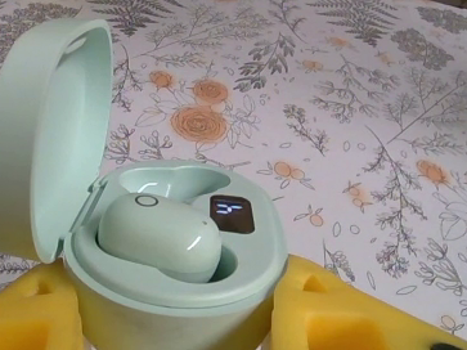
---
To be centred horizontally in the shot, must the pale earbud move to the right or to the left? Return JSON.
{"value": "right"}
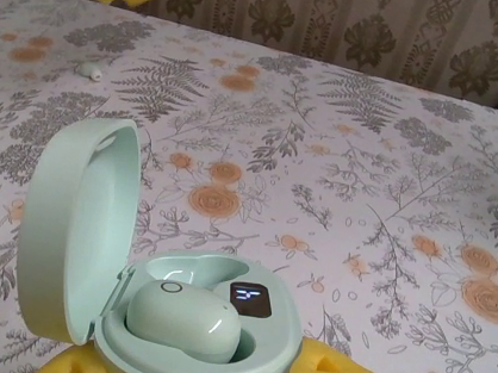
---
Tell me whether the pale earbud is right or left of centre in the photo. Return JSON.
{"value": "left"}
